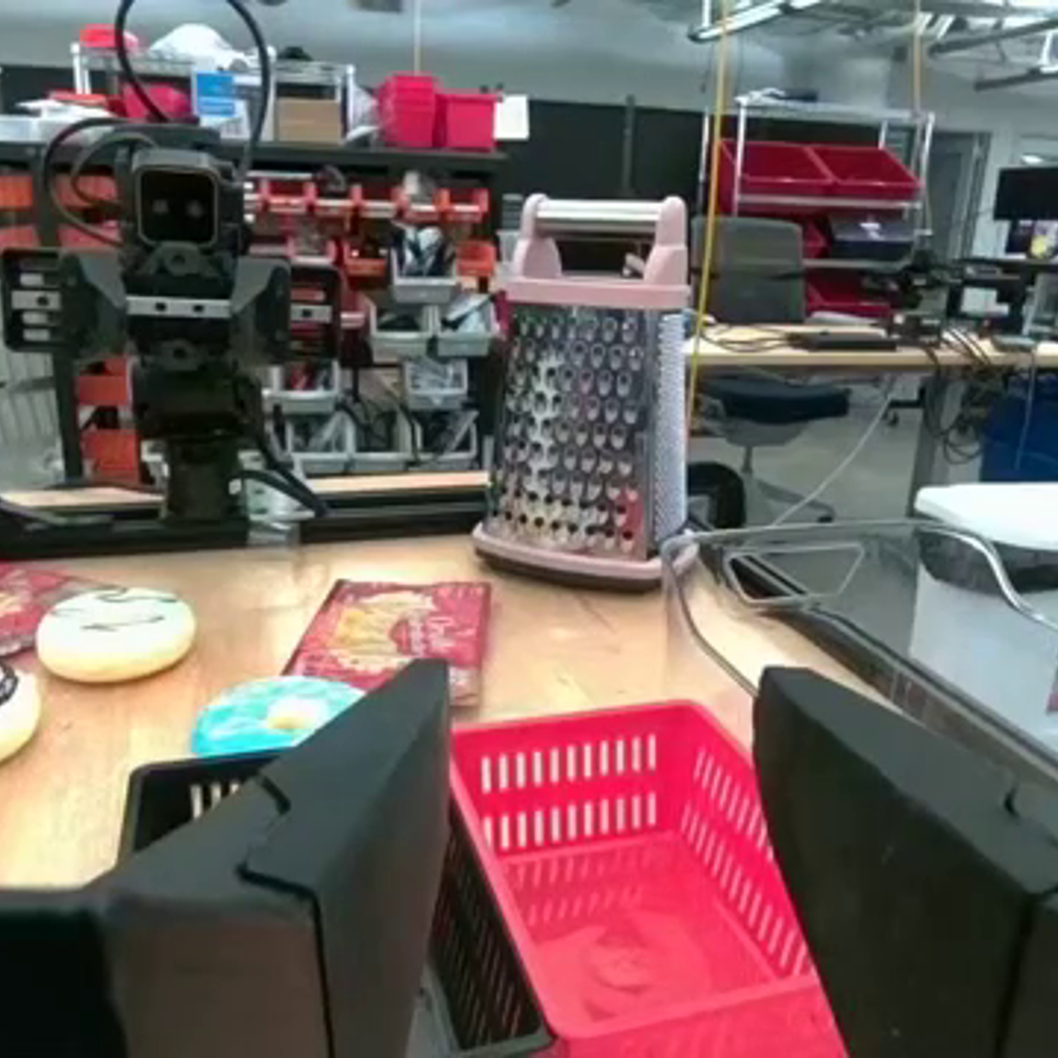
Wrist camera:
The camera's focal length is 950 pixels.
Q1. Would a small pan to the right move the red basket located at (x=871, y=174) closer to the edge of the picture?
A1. no

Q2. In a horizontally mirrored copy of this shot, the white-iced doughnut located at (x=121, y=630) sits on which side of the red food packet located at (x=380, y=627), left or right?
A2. right

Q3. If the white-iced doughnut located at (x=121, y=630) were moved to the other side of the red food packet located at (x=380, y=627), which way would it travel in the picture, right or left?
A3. right

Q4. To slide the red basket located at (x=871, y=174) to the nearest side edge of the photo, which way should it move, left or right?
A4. right

